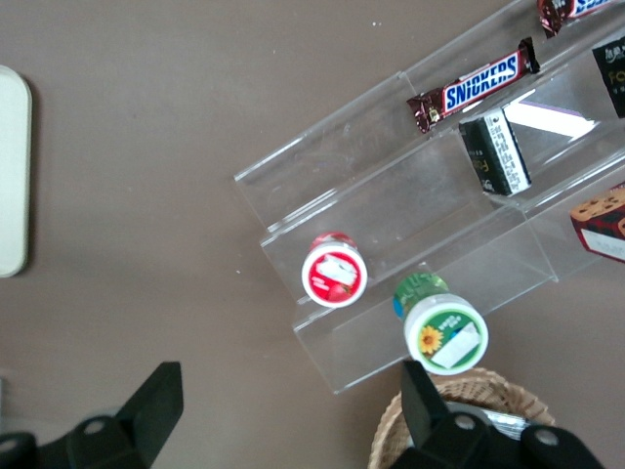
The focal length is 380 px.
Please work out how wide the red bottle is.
0.057 m.
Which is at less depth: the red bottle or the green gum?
The green gum.
